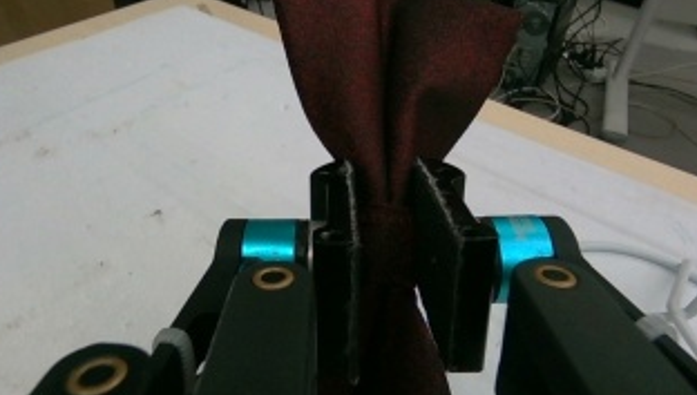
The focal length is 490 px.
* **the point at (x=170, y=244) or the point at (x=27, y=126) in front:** The point at (x=170, y=244)
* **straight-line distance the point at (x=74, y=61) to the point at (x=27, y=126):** 120 mm
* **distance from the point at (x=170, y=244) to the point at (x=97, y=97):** 216 mm
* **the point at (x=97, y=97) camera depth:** 433 mm
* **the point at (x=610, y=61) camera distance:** 1832 mm
